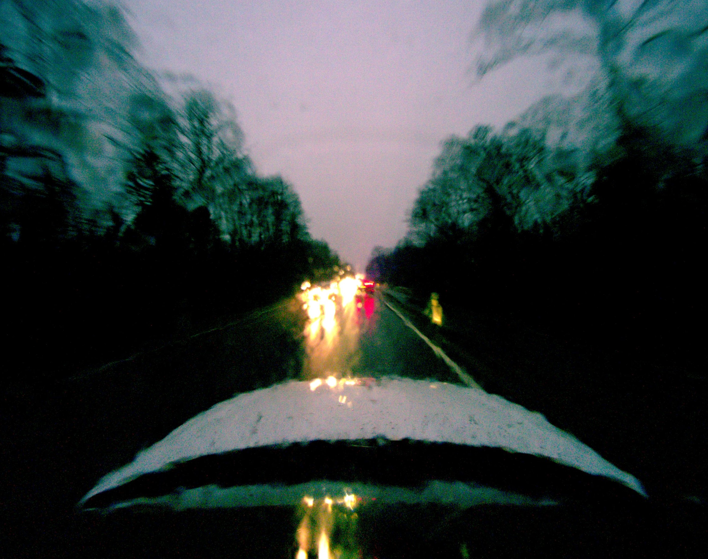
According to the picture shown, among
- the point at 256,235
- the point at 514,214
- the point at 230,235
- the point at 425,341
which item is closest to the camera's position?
the point at 425,341

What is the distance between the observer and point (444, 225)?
107ft

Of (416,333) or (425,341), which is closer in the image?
(425,341)

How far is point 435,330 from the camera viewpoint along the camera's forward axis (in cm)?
825

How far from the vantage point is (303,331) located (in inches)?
310

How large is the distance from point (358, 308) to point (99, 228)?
17388mm

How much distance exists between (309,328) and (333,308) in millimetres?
14685

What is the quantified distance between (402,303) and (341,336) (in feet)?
39.4

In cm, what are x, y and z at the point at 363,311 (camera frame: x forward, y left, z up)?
(2365, -39, -294)

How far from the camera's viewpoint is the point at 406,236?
119 feet

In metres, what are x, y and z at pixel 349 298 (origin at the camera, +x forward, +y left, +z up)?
(23.75, 0.84, -1.85)

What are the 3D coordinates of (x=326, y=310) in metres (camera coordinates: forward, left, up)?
(22.84, 2.81, -2.75)

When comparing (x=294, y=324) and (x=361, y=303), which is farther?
(x=361, y=303)

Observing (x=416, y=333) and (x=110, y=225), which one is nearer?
(x=416, y=333)

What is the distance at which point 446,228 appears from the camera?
3296 centimetres

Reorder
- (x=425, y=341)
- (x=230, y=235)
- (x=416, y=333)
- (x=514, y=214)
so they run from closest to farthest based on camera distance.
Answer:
(x=425, y=341) → (x=416, y=333) → (x=514, y=214) → (x=230, y=235)

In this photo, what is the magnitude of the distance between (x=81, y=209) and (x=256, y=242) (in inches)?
790

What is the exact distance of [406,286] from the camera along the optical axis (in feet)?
191

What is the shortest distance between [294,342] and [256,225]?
29.0 meters

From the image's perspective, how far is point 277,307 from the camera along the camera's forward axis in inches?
629

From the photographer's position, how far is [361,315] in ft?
77.4

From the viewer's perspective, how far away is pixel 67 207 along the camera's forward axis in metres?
12.1

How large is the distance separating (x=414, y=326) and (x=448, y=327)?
1.30 metres
